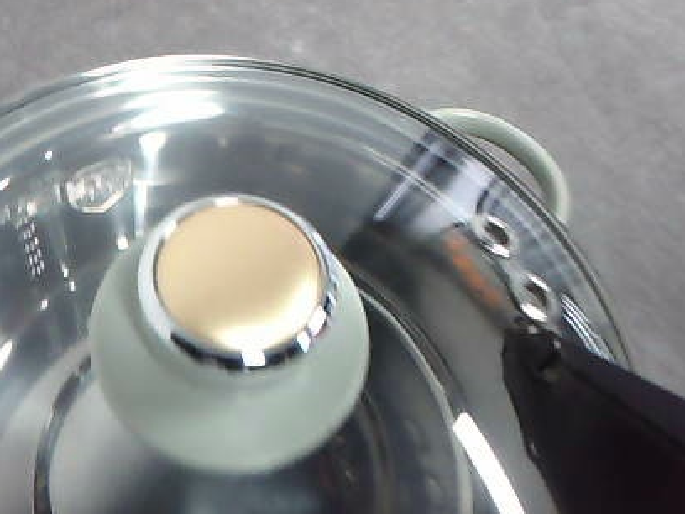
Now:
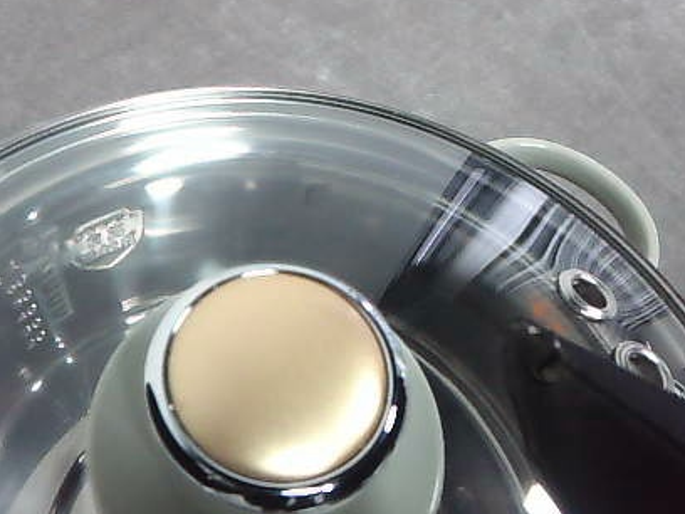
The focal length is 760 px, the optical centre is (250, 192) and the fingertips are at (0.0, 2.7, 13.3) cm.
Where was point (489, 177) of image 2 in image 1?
[428, 141]
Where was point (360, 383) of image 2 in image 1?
[303, 283]
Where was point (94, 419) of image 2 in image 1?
[97, 315]
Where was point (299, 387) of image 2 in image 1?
[257, 285]
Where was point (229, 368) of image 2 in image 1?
[203, 271]
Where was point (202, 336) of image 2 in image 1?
[183, 247]
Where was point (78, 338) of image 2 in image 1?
[75, 268]
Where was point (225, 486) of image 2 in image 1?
[201, 354]
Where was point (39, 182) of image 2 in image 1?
[41, 133]
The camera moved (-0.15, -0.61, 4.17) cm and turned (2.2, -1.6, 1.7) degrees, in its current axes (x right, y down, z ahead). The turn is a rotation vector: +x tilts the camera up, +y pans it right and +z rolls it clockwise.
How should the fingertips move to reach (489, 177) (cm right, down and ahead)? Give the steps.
Match in image 1: (428, 141)
Lens distortion: small
Without the rotation = (428, 141) rotated by (-2.2, 1.6, -1.7) degrees = (449, 164)
Disparity in x = 449 − 489 = -40 px
Pixels from centre = 449 − 250 = 199 px
Depth = (focal length × move right − pixels from centre × move ahead) / disparity = (760 × (-0.15) − 199 × 4.17) / (-40) = (-114 − 829.83) / (-40) = -943.83 / (-40) = 23.6 cm
Right of the camera = (x − centre x) × depth / focal length = (489 − 250) × 23.6 / 760 = 7.4 cm
Down from the camera = (y − centre y) × depth / focal length = (177 − 192) × 23.6 / 760 = -0.5 cm
From the fingertips = (right, down, depth) − fingertips = (7.4, -0.5, 23.6) − (0.0, 2.7, 13.3) = (7.4, -3.2, 10.3) cm
Between the fingers? no
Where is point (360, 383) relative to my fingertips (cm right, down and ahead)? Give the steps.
Match in image 1: (303, 283)
Lens distortion: small
Without the rotation = (303, 283) rotated by (-2.2, 1.6, -1.7) degrees = (328, 311)
Disparity in y = 311 − 383 = -72 px
Pixels from centre = 311 − 192 = 119 px
Depth = (focal length × move down − pixels from centre × move ahead) / disparity = (760 × (-0.61) − 119 × 4.17) / (-72) = (-463.6 − 496.23) / (-72) = -959.83 / (-72) = 13.3 cm
Right of the camera = (x − centre x) × depth / focal length = (360 − 250) × 13.3 / 760 = 1.9 cm
Down from the camera = (y − centre y) × depth / focal length = (383 − 192) × 13.3 / 760 = 3.3 cm
From the fingertips = (right, down, depth) − fingertips = (1.9, 3.3, 13.3) − (0.0, 2.7, 13.3) = (1.9, 0.6, 0.0) cm
Between the fingers? yes
